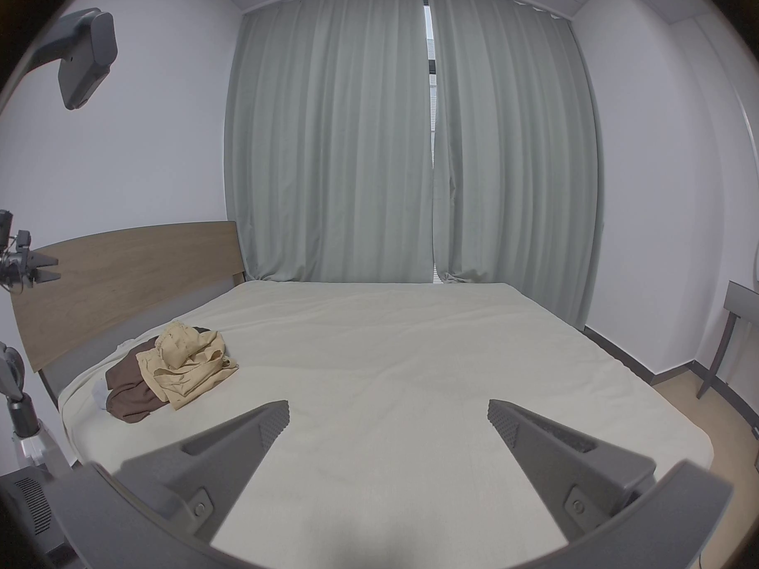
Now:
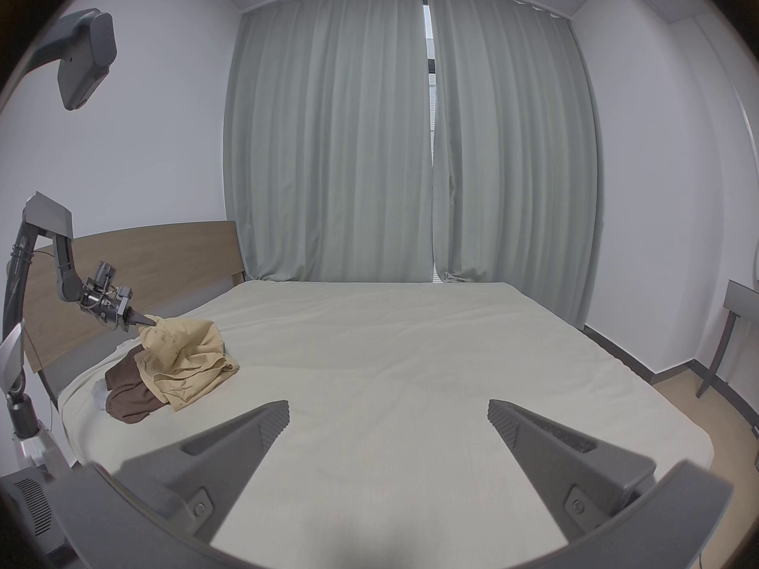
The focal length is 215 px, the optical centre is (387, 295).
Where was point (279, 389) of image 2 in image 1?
[280, 389]
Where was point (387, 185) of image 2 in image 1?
[387, 185]
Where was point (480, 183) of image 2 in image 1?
[481, 184]
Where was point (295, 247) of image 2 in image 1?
[296, 248]
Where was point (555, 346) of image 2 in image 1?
[555, 346]
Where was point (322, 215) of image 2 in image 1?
[323, 215]
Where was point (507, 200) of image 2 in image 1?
[507, 201]
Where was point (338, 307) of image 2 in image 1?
[338, 307]
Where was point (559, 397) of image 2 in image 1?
[559, 398]
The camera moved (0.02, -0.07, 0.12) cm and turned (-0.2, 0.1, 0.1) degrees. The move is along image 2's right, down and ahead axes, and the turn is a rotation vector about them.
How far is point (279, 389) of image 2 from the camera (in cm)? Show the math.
Same point in image 1: (280, 389)
Lens distortion: too large to triangulate
Estimated depth ≈ 47.7 cm
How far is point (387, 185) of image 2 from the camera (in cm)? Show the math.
Same point in image 1: (387, 185)
Lens distortion: too large to triangulate
Estimated depth ≈ 127.6 cm
